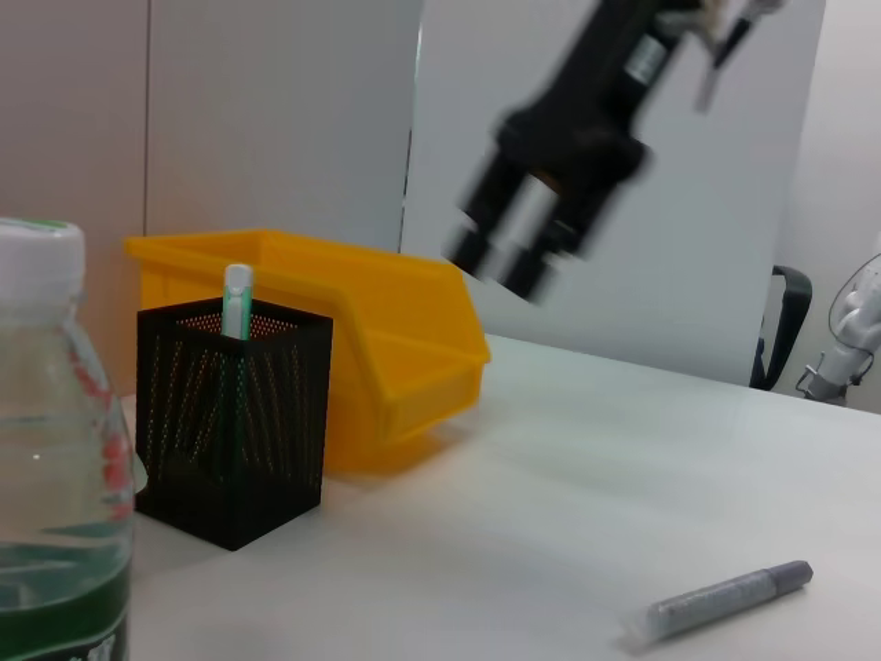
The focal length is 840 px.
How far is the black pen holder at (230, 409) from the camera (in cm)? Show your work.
Real span ≈ 9.7 cm
Edge pixels: (136, 421), (325, 428)
Span in the image = √((325 - 136)² + (428 - 421)²) = 189 px
Distance = focal length · real span / span in the image = 840 · 9.7 / 189 = 43.1 cm
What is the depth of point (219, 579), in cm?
39.6
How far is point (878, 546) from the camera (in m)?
0.505
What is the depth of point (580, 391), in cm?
75.1
